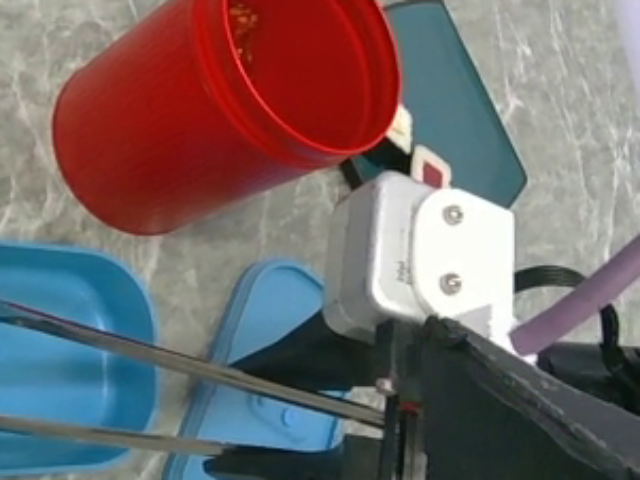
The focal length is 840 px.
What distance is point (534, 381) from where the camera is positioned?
4.50 inches

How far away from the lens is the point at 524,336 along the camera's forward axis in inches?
8.43

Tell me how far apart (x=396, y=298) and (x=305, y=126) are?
0.774ft

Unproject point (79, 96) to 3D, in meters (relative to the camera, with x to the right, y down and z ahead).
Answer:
(-0.124, -0.074, 0.417)

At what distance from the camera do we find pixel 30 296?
39.9cm

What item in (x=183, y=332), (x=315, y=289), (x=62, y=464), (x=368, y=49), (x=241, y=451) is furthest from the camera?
(x=315, y=289)

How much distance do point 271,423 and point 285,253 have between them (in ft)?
0.361

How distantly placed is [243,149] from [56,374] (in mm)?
150

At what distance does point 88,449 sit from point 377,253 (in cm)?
24.2

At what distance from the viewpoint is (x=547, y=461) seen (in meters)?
0.098

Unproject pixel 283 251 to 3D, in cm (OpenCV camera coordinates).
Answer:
(-2.4, 0.7, 53.4)

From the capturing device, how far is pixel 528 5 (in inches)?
32.57

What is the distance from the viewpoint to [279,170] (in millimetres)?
375

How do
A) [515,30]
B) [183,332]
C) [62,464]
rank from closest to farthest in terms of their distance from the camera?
[62,464] < [183,332] < [515,30]

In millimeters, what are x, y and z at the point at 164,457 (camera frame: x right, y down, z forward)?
(-83, 117, 440)

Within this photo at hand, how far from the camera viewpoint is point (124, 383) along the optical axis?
413mm

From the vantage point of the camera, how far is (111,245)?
0.445 meters

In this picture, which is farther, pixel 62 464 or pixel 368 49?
pixel 368 49

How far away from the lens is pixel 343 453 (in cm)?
26.0

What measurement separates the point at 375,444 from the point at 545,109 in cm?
60.6

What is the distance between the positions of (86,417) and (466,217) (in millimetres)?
253

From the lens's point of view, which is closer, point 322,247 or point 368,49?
point 368,49

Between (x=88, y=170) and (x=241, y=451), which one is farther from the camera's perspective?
(x=88, y=170)
